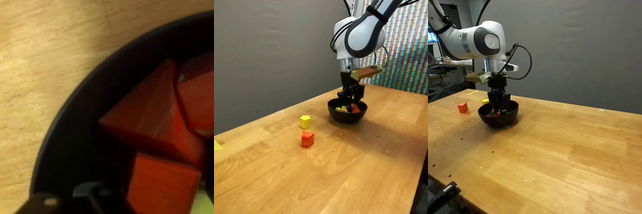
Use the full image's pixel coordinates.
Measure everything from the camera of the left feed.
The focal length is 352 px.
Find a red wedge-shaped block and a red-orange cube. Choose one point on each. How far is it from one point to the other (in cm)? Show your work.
Red wedge-shaped block: at (151, 107), depth ≈ 15.0 cm
Red-orange cube: at (165, 189), depth ≈ 14.7 cm
Offset across the image ≈ 3.5 cm
Depth offset = 15.0 − 14.7 = 0.3 cm
Straight-line distance = √(offset across the image² + depth offset²) = √(3.5² + 0.3²) = 3.5 cm
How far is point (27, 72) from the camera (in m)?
0.201
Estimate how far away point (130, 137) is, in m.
0.156
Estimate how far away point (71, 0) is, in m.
0.190
